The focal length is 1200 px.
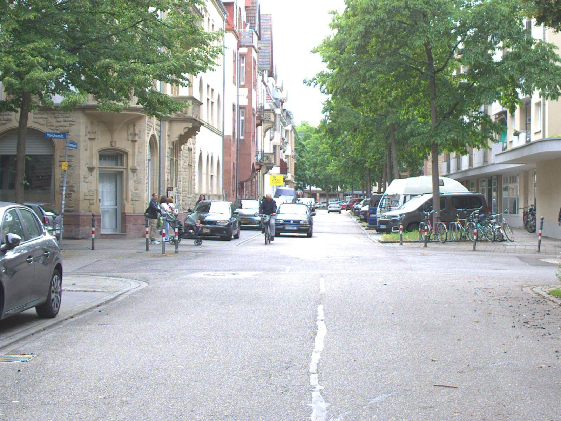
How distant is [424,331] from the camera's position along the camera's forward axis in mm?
13384

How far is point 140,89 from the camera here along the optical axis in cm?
3420

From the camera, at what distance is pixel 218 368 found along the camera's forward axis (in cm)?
1075

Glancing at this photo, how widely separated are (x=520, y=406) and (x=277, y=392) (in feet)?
6.19

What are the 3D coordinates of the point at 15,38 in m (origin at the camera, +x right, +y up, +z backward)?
(-6.62, 4.27, -30.10)

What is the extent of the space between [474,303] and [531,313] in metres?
1.22

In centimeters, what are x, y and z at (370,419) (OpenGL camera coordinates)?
(62, -143, -828)

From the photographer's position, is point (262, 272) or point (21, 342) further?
point (262, 272)

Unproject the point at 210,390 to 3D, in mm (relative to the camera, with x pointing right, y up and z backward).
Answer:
(-553, -1411, -9516)

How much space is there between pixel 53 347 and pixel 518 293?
8.67m

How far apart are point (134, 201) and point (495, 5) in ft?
46.7

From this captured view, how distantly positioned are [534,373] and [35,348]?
5153 mm

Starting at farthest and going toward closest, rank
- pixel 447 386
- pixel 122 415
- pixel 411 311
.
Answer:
1. pixel 411 311
2. pixel 447 386
3. pixel 122 415

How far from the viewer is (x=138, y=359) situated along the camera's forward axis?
37.7 ft

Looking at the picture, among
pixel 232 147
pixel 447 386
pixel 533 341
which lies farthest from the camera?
pixel 232 147

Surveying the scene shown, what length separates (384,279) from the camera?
69.8 ft

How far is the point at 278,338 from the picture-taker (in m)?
12.9

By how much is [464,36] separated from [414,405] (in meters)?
33.8

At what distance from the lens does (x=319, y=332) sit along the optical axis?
525 inches

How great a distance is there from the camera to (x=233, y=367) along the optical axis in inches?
423

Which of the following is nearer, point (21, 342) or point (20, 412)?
point (20, 412)

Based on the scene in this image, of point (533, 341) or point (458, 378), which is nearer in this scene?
point (458, 378)

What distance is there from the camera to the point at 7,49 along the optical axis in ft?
99.1
